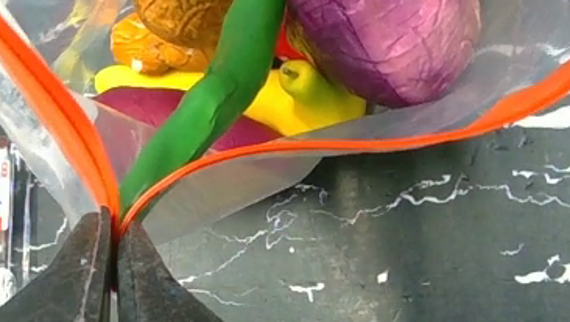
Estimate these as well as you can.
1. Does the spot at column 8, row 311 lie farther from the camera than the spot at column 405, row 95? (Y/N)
N.
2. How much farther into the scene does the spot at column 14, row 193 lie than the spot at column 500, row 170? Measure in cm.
6.0
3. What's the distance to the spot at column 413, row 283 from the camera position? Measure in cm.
31.6
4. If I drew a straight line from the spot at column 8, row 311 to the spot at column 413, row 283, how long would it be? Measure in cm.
24.9
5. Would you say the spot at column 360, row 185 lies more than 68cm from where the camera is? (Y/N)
N.
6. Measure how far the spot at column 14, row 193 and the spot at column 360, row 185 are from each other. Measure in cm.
19.6
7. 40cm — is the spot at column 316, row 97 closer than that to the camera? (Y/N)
Y.
